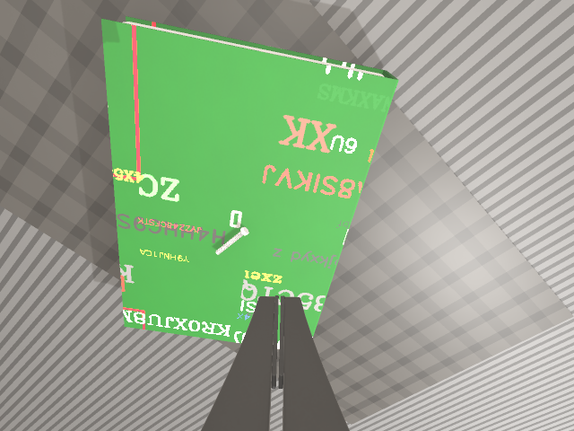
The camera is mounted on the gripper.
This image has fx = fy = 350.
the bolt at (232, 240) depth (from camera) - 8.2 inches
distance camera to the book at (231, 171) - 7.5 inches
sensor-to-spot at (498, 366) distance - 12.4 inches
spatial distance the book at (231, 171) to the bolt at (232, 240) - 1.7 inches
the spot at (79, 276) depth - 10.6 inches
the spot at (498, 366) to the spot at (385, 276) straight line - 6.1 inches
